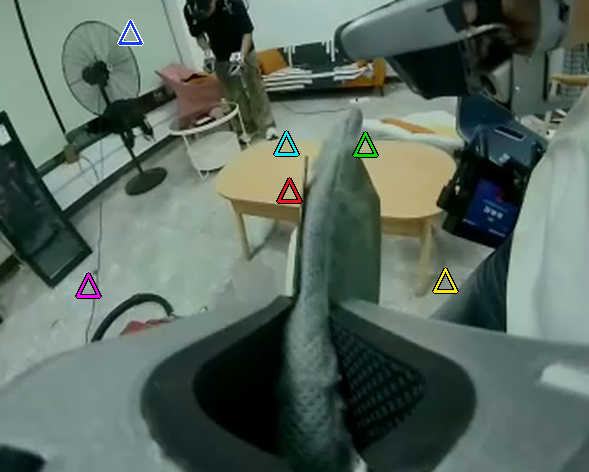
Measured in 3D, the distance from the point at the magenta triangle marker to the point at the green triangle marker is 1.83 m.
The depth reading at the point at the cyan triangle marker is 1.32 m.
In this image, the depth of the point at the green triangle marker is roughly 1.14 m.
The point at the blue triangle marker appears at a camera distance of 2.17 m.
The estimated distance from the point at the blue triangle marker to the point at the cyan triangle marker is 2.75 m.
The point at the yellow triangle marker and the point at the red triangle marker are 0.80 m apart.
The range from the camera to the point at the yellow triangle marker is 1.11 m.
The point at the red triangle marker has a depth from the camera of 1.03 m.
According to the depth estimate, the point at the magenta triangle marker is 1.47 m from the camera.
